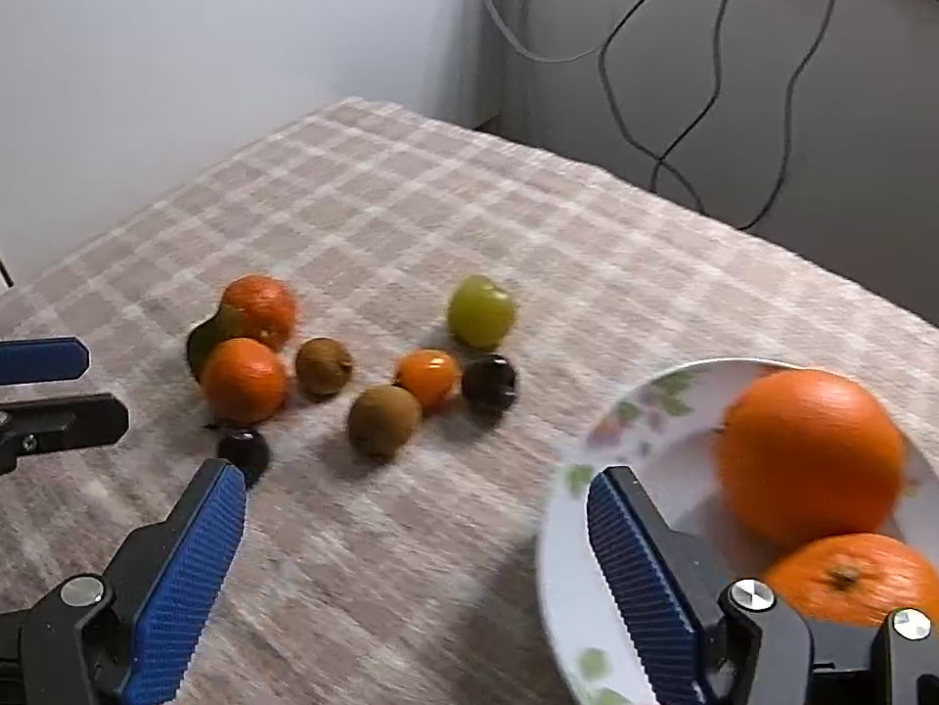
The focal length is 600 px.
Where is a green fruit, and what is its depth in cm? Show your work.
Position in the image: (480, 314)
Opposite edges: (461, 340), (499, 286)
Apparent size = √((499 − 461)² + (340 − 286)²) = 66 px
Physical size ≈ 3.1 cm
Depth = focal length × physical size / apparent size = 600 × 3.1 / 66 = 28.2 cm
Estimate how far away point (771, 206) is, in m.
0.584
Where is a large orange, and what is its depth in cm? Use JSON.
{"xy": [811, 456], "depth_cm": 16.0}
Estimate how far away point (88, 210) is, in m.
0.408
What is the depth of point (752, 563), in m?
0.187
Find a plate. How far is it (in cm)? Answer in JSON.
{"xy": [659, 430], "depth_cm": 21.7}
